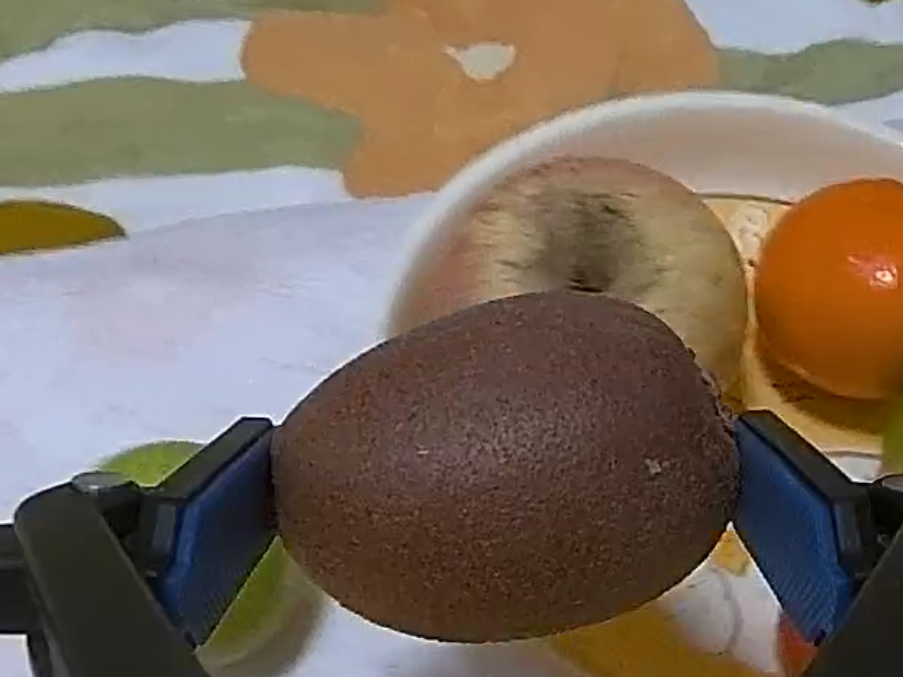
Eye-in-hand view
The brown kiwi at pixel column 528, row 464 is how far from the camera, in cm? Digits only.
12.6
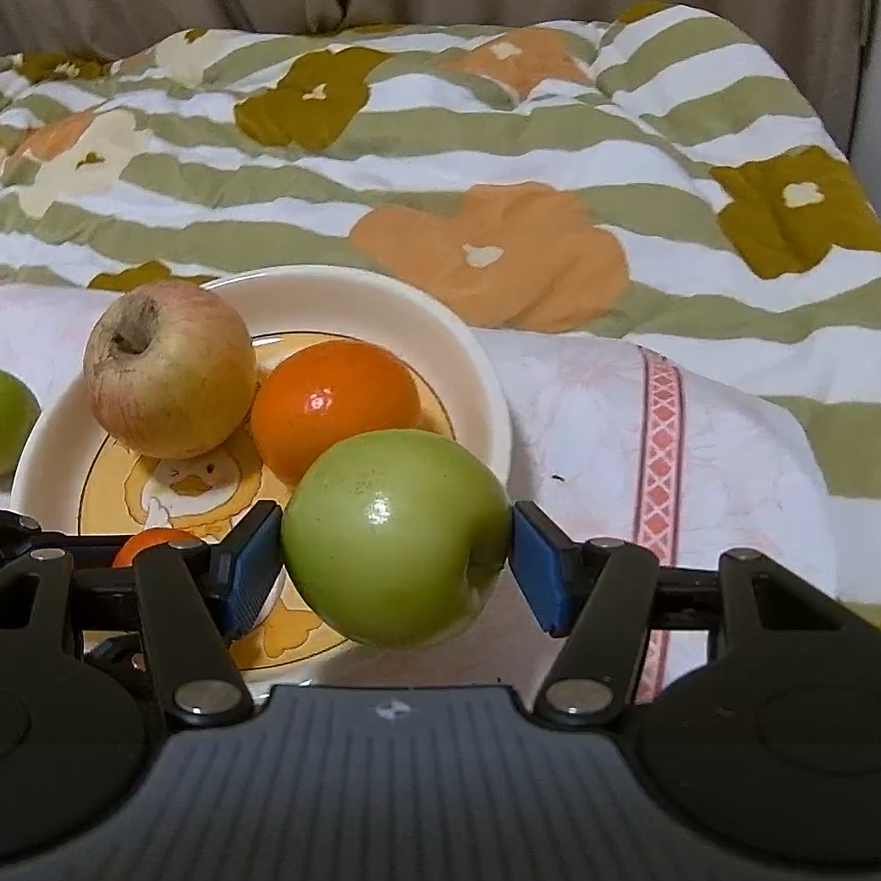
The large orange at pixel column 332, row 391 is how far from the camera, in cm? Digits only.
20.9
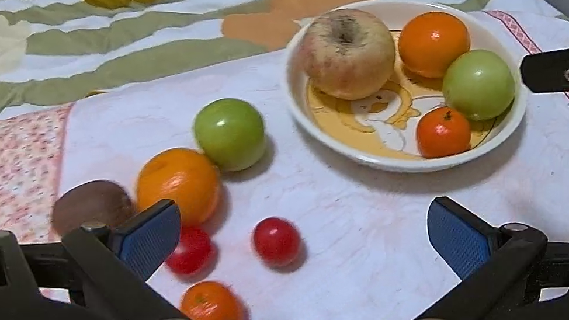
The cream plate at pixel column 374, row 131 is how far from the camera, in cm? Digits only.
32.9
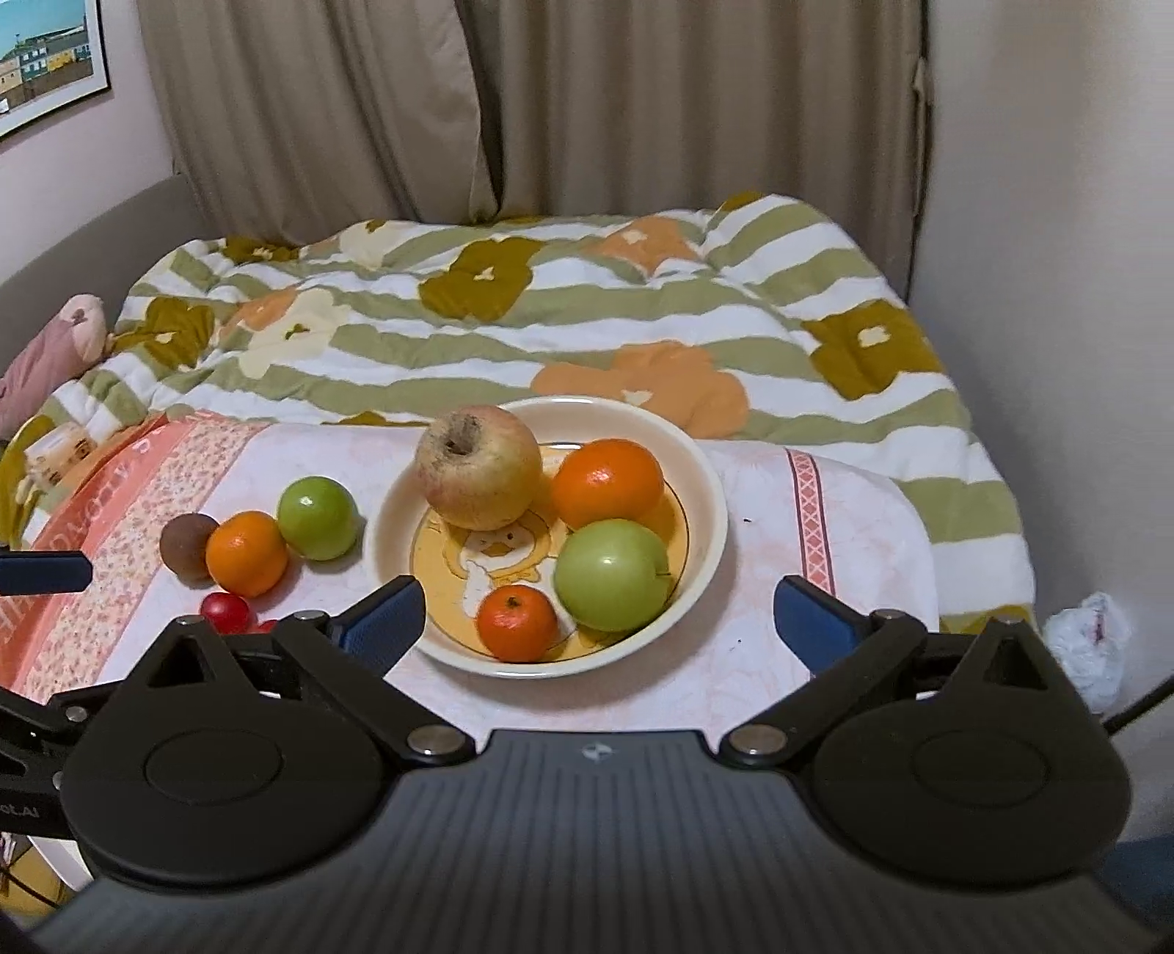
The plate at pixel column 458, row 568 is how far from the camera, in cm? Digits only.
30.3
